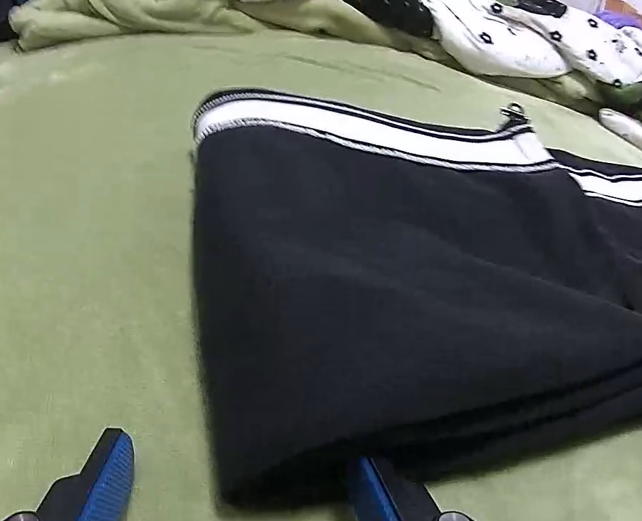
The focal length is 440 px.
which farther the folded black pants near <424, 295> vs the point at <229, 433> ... The folded black pants near <424, 295>.
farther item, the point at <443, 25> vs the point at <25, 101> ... The point at <443, 25>.
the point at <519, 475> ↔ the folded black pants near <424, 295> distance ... 7.1 centimetres.
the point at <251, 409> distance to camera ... 11.1 centimetres.
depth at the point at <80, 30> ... 60.6 centimetres.
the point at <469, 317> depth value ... 13.6 centimetres.
